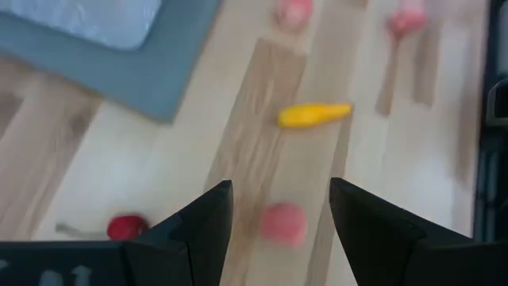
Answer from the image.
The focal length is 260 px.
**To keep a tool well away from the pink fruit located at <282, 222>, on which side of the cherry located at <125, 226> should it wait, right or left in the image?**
Left

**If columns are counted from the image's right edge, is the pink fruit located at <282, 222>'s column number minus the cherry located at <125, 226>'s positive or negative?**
Negative

